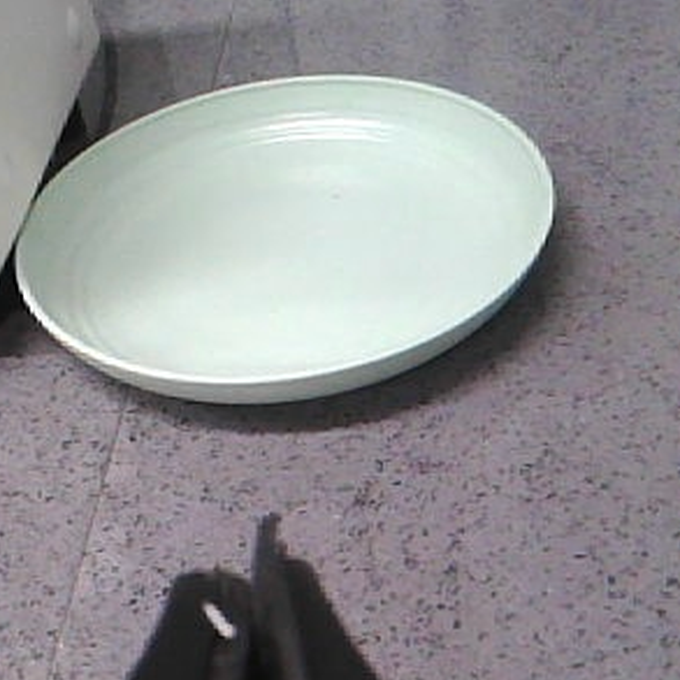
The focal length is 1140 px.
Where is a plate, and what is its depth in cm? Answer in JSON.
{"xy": [286, 240], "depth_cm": 44.5}
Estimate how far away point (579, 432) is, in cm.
34.8
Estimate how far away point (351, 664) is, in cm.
9.1
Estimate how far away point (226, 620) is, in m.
0.099
